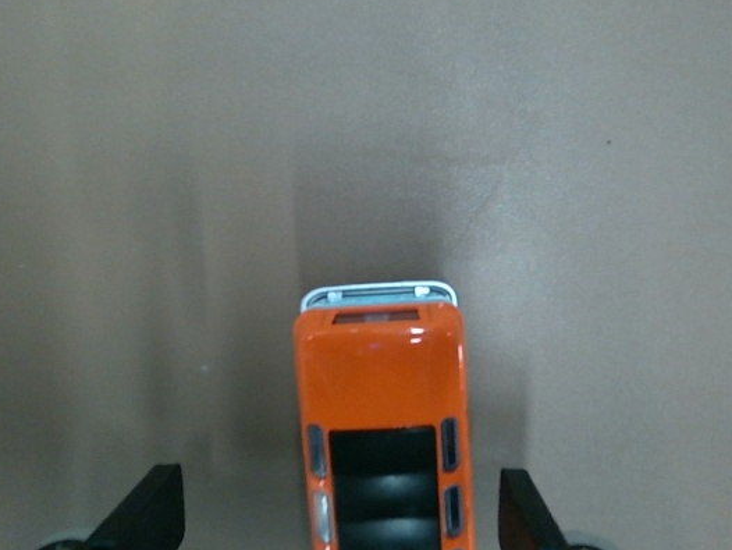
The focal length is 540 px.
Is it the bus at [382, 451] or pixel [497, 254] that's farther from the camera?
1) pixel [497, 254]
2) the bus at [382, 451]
1
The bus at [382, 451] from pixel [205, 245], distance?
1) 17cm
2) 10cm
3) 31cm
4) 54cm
2
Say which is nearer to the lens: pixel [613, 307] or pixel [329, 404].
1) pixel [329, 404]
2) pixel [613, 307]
1
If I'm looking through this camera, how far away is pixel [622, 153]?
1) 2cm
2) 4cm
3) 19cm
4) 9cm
3
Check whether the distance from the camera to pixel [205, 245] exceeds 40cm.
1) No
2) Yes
1
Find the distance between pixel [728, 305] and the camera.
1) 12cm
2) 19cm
2
